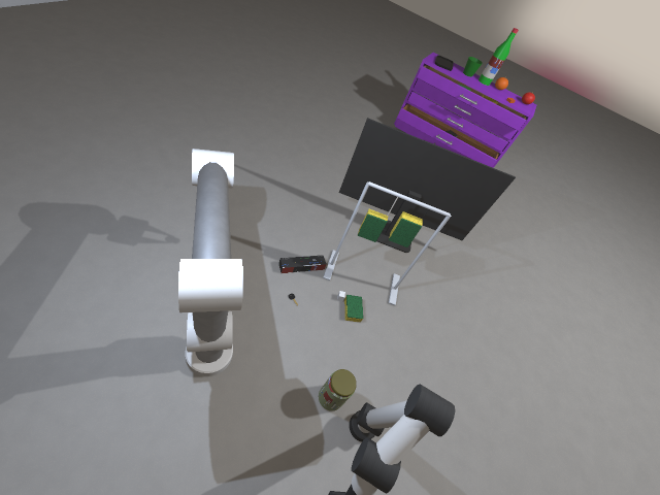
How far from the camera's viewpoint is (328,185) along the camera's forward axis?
71.77 inches

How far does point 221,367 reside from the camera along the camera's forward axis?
3.521 feet

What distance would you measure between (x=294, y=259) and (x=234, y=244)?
0.826 ft

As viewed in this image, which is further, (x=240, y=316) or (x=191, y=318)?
(x=240, y=316)

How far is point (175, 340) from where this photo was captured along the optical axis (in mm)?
1121

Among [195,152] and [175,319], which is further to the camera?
[175,319]

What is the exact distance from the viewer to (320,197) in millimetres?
1744

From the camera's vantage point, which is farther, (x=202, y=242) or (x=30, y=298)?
(x=30, y=298)

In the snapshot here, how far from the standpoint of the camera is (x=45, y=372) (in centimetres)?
97.3

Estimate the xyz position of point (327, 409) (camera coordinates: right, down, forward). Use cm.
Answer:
(-0.8, 51.2, 110.3)

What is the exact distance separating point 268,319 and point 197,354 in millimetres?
278

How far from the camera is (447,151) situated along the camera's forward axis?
1.337 meters

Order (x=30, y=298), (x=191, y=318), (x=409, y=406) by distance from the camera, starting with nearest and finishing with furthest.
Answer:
(x=409, y=406) < (x=191, y=318) < (x=30, y=298)

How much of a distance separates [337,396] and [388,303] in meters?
0.520

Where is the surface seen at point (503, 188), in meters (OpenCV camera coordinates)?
(0.688, -0.235, 1.386)

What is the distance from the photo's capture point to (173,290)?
1228 mm

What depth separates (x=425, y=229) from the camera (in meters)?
1.806

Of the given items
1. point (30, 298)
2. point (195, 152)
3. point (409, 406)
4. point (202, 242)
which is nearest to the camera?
point (409, 406)

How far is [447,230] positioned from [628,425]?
1.033 meters

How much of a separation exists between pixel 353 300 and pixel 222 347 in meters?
0.557

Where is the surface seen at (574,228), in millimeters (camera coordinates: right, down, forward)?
(1543, -120, 2205)

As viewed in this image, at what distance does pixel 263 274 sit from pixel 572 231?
1.956 meters

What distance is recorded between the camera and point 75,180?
141.1cm
